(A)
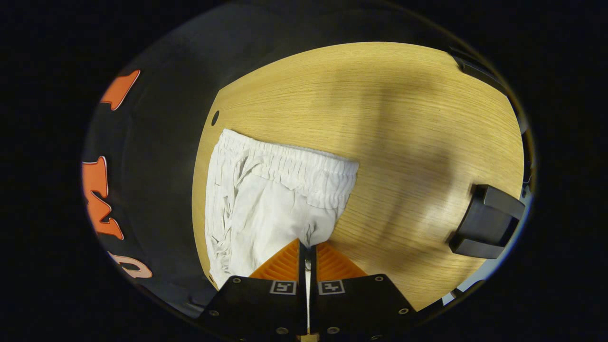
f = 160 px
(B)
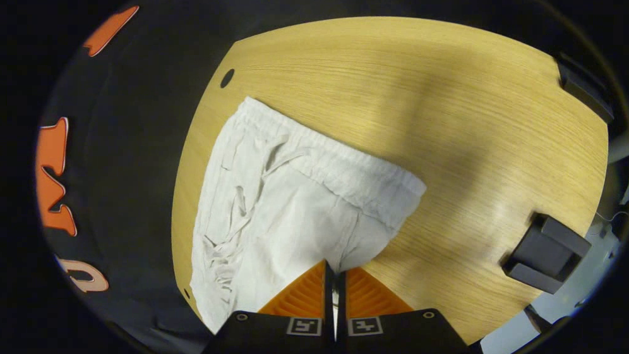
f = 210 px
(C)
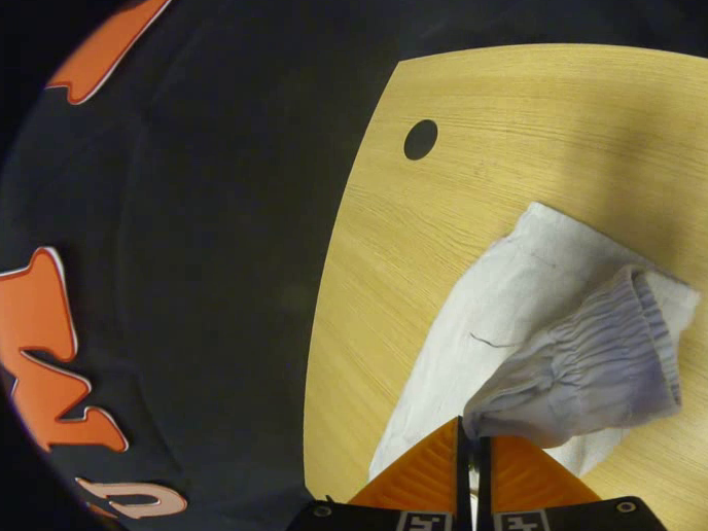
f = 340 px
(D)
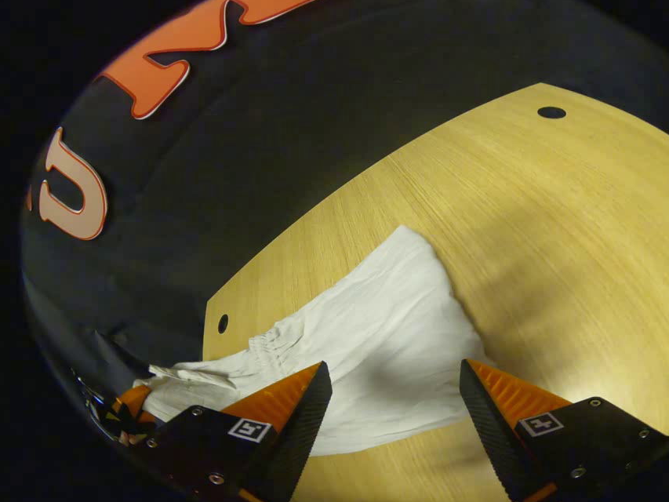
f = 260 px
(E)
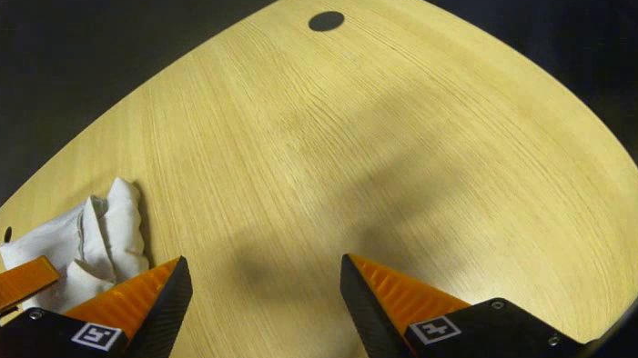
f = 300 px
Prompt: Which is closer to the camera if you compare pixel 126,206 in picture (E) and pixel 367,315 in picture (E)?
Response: pixel 367,315 in picture (E)

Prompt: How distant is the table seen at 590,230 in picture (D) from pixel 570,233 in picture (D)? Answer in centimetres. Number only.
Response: 2.6

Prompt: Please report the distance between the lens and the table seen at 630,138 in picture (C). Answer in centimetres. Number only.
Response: 16.0

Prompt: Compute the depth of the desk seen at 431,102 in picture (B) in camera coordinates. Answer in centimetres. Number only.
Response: 13.8

